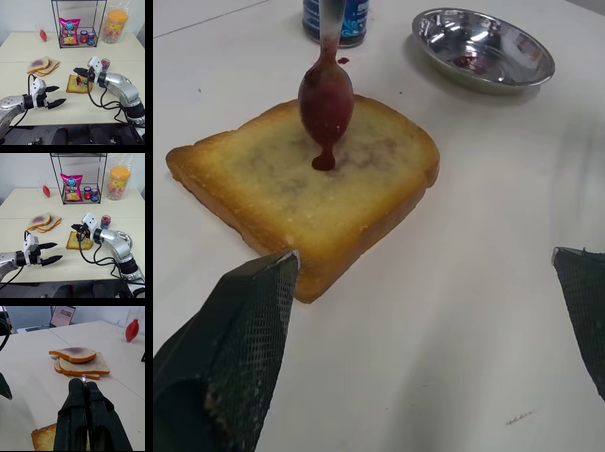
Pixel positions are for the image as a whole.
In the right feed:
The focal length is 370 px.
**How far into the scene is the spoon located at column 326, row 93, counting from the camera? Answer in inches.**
About 6.9 in

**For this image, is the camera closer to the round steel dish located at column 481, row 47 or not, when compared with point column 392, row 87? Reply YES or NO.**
NO

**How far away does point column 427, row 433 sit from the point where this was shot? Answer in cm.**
About 15.2 cm

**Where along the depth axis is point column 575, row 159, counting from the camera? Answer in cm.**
About 29.9 cm

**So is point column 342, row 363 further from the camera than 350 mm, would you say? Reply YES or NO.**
NO

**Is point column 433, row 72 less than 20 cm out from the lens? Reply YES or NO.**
NO

